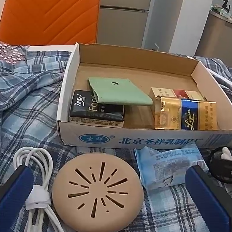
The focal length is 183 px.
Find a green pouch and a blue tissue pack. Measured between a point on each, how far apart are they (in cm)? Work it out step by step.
Green pouch: pixel (119, 91), depth ~ 23.6 cm
Blue tissue pack: pixel (166, 166), depth ~ 16.1 cm
Gap in the image plane ~ 8.9 cm
Depth gap = 23.6 - 16.1 = 7.5 cm
Total distance = sqrt(gap in the image plane**2 + depth gap**2) = sqrt(8.9**2 + 7.5**2) = 11.6 cm
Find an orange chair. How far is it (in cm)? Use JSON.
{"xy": [51, 9], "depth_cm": 49.5}
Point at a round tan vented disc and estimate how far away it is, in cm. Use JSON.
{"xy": [97, 197], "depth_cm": 14.6}
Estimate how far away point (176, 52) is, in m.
1.244
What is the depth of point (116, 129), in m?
0.176
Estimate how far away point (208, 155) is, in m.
0.206
